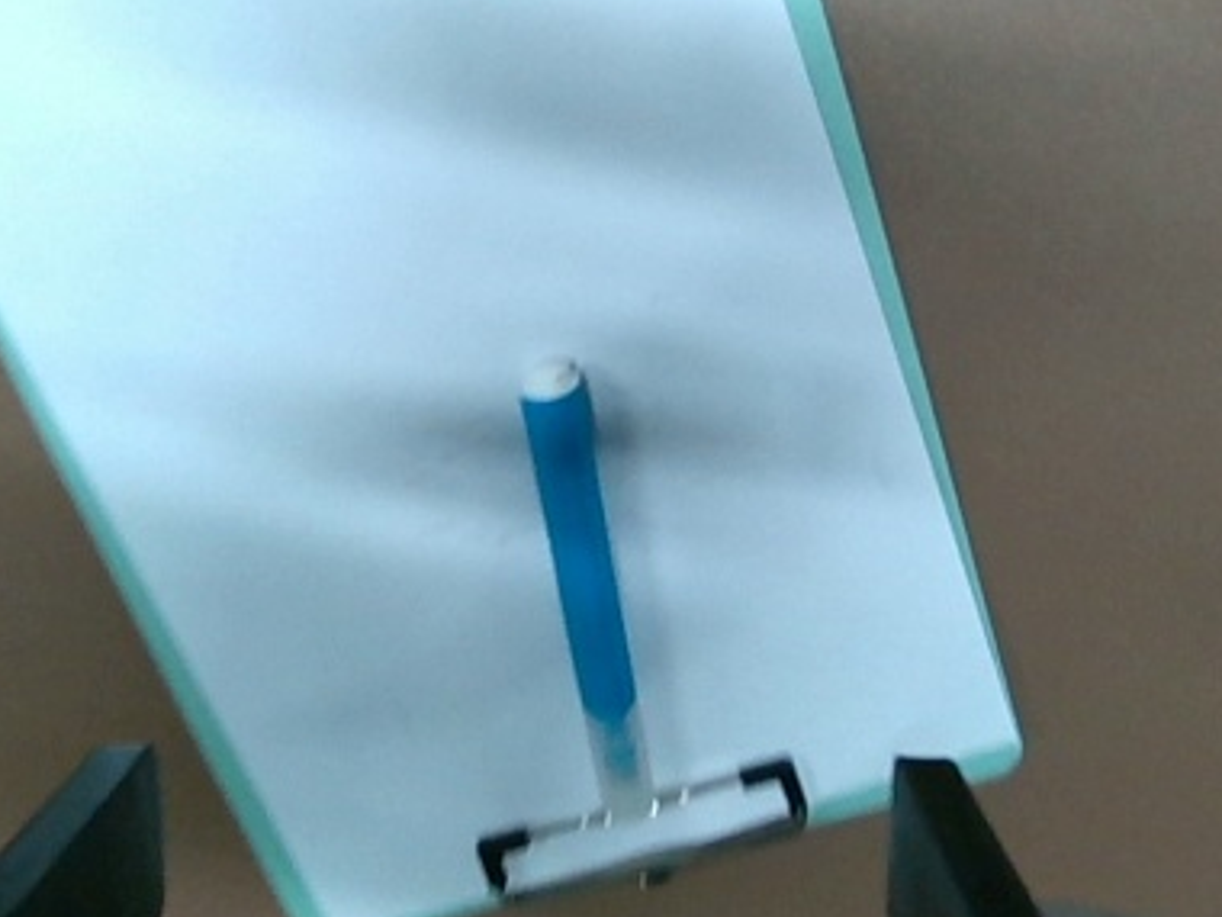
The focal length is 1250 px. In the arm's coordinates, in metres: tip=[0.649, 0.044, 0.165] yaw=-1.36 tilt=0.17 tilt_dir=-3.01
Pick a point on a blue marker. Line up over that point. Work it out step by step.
Blue marker: at (557, 394)
Going straight down, the gripper lands at: (577, 401)
Gap right in the image ≈ -0.005 m
Gap up in the image ≈ 0.002 m
Image right, in the arm's axes = (cos(yaw), sin(yaw)) = (cos(-1.36), sin(-1.36)) = (0.209, -0.978)
Image up, in the arm's axes = (-sin(yaw), cos(yaw)) = (0.978, 0.209)
Move = gap right × image right + gap up × image up = -0.005 × (0.209, -0.978) + 0.002 × (0.978, 0.209) = (0.001, 0.005) m
Goal = tip + move = (0.649, 0.044) + (0.001, 0.005) = (0.650, 0.049) m
Length of the move = √(0.001² + 0.005²) = 0.005 m
Lined up before the move (within 0.02 m)? 0.005 < 0.02, so yes
